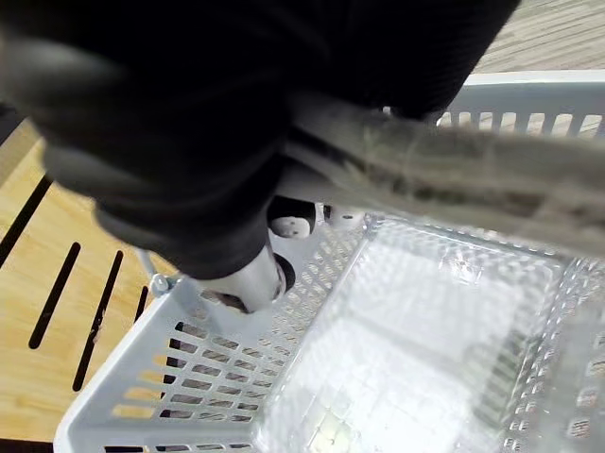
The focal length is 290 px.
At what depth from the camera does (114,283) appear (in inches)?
26.08

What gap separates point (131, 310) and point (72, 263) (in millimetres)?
177

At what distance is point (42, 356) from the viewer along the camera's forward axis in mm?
465

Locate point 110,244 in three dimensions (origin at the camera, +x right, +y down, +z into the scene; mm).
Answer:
(-449, 19, 688)

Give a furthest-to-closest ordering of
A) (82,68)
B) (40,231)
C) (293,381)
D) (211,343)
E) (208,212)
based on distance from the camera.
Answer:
(40,231)
(293,381)
(211,343)
(208,212)
(82,68)

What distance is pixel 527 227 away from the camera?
0.051 meters

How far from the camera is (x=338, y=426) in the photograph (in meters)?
0.286

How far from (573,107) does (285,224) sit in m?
0.178

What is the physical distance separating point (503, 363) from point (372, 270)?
0.499ft

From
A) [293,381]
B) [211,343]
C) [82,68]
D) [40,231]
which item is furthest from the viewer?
[40,231]

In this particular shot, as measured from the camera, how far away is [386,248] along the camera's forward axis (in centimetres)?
35.3

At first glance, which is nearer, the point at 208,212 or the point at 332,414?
the point at 208,212

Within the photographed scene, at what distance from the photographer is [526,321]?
0.857ft

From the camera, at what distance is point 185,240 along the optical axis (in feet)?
0.234

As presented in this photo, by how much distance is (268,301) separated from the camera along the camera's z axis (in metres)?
0.125

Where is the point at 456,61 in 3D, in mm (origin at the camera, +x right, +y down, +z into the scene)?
(35, -38, 62)

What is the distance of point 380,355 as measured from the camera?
11.78 inches

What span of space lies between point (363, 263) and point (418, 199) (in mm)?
311

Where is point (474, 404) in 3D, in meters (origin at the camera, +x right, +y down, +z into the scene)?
(0.158, 0.149, 0.250)

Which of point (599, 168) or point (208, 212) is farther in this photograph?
point (208, 212)

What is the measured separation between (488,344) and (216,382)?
10.04 inches

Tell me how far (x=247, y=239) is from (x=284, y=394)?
29.4cm

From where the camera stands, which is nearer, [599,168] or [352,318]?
[599,168]
